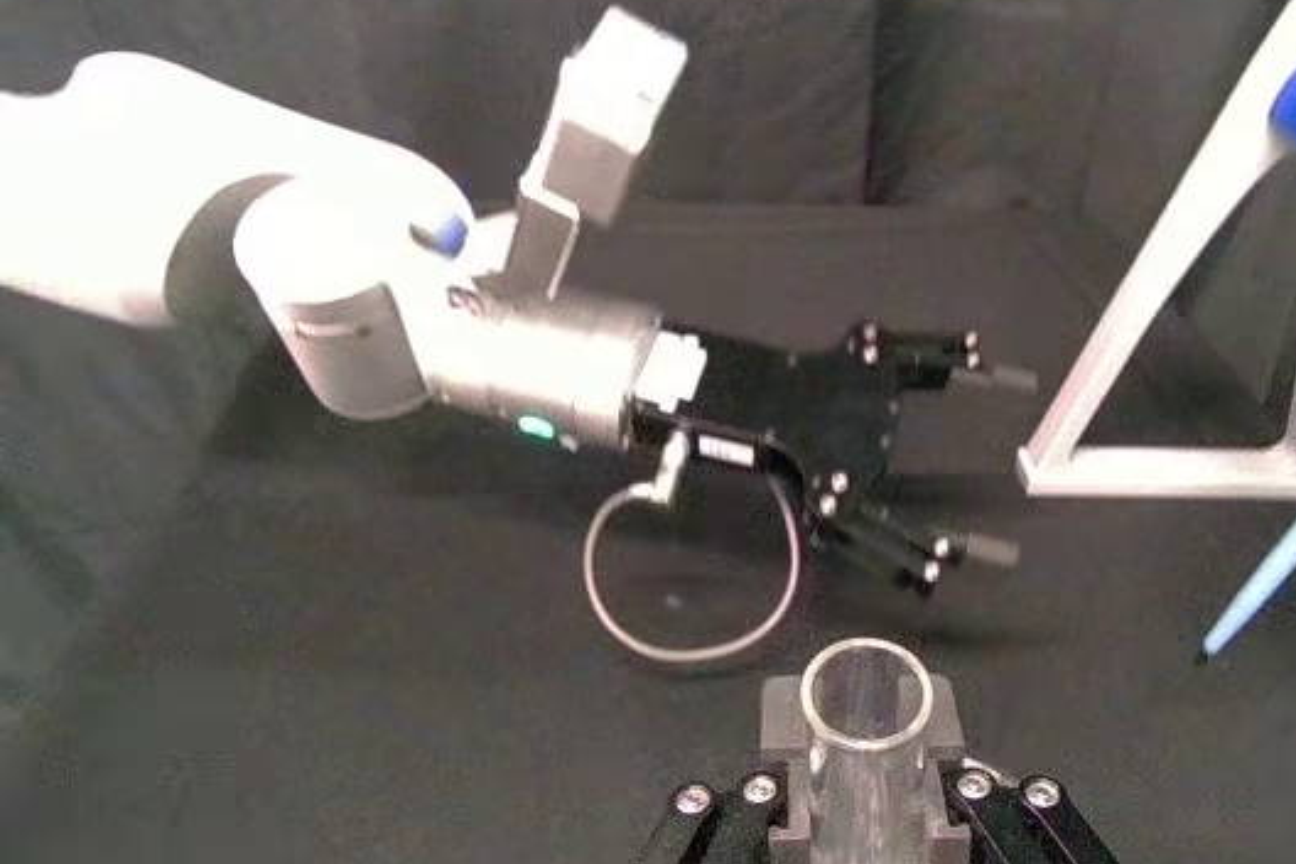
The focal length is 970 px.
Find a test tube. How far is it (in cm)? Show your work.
Location: (865, 688)
Edge pixels: (808, 770), (924, 770)
Apparent size = 924 − 808 = 116 px
Real size ≈ 1.7 cm
Depth = focal length × real size ÷ apparent size = 970 × 1.7 ÷ 116 = 14.2 cm
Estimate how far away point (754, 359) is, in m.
0.371
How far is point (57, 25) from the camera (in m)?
0.710
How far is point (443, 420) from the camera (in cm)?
52.3
